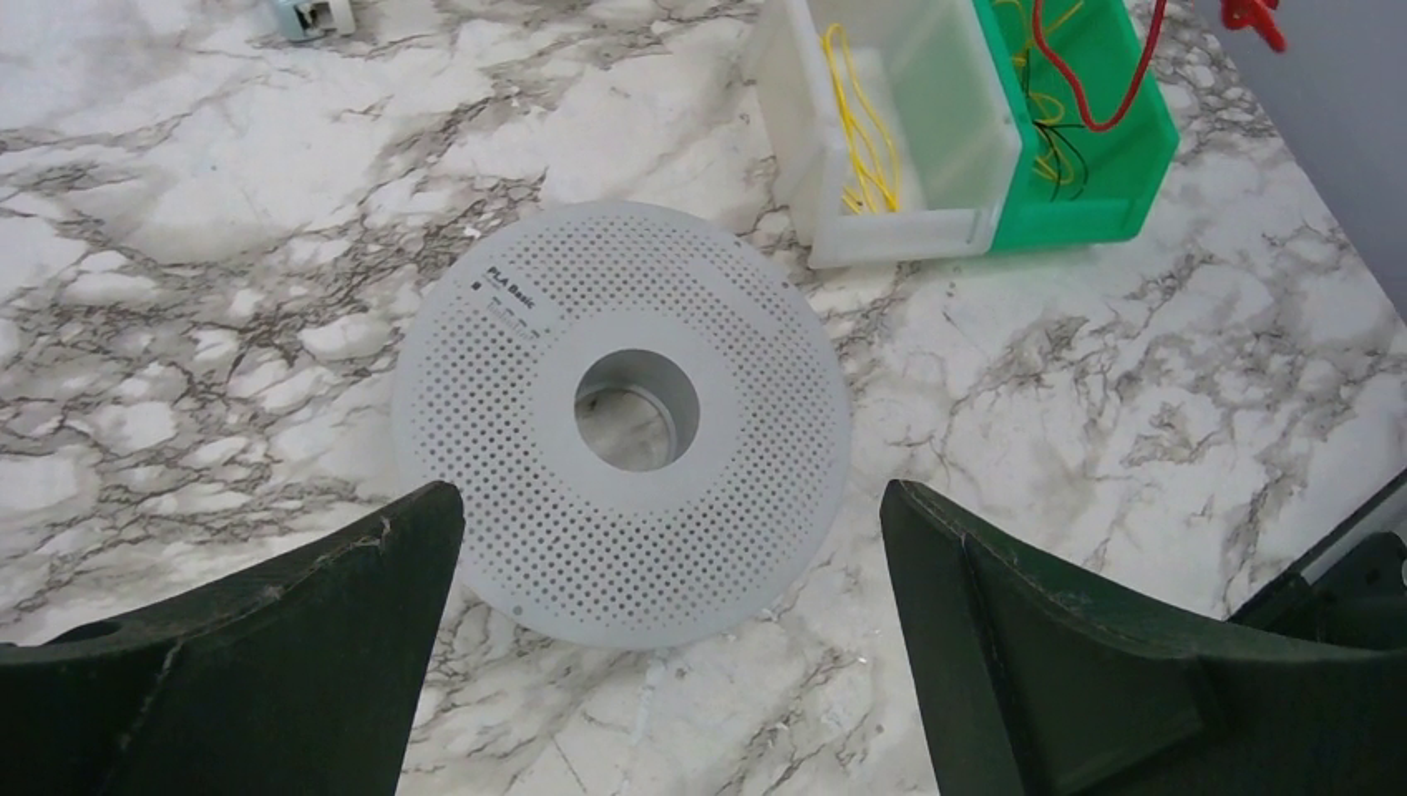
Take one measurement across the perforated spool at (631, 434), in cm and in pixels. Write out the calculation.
True size ~ 19.5 cm
Edge pixels: (503, 231), (746, 615)
Size in the image = sqrt((746 - 503)**2 + (615 - 231)**2) = 454 px
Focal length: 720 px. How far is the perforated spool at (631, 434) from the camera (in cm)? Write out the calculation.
Depth = focal length * true size / size in the image = 720 * 19.5 / 454 = 30.9 cm
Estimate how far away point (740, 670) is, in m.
0.36
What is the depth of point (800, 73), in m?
0.38
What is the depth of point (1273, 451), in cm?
49.7
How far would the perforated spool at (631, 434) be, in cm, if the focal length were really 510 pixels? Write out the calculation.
Depth = focal length * true size / size in the image = 510 * 19.5 / 454 = 21.9 cm
